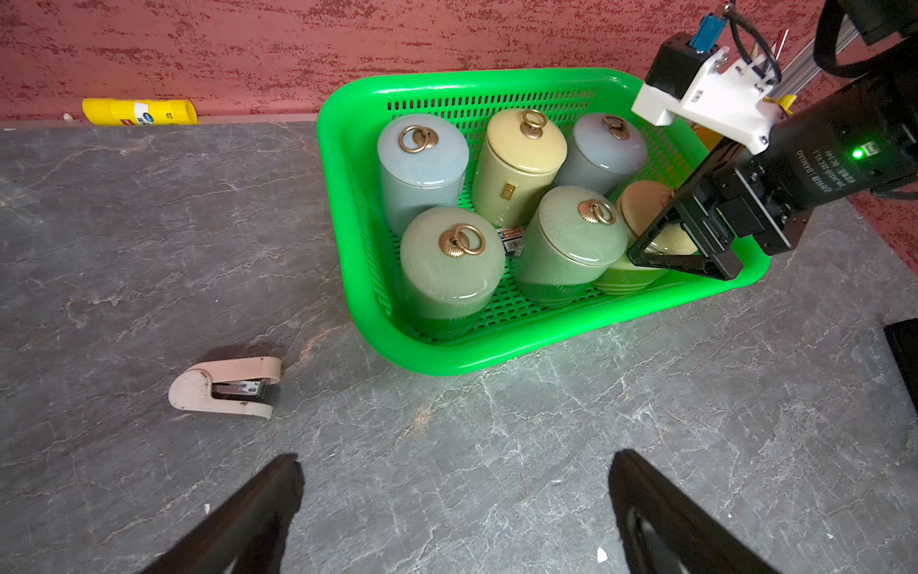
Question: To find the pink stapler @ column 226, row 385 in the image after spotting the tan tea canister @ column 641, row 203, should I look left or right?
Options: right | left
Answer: left

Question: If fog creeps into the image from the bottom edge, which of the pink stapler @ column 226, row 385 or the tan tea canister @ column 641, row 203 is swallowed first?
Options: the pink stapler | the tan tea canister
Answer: the pink stapler

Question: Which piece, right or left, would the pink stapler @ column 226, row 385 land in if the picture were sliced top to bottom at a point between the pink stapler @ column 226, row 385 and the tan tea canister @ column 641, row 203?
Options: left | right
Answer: left

